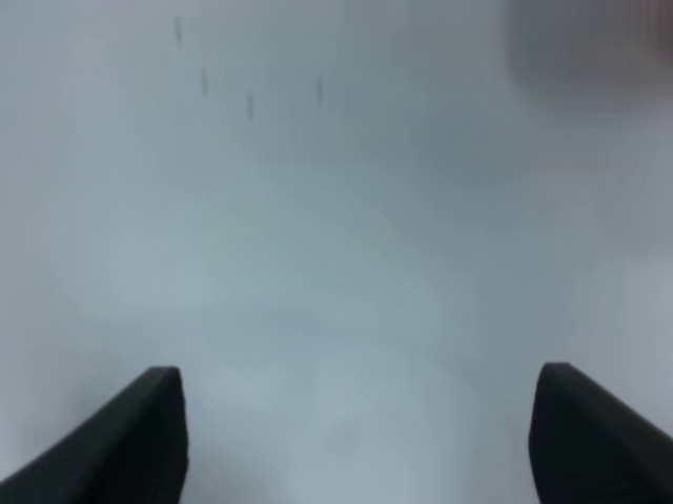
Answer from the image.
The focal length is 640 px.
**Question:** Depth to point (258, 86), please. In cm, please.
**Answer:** It's about 31.4 cm away.

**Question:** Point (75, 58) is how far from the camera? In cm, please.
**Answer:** I'd estimate 30.4 cm.

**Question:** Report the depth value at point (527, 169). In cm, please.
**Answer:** Depth: 33.5 cm.

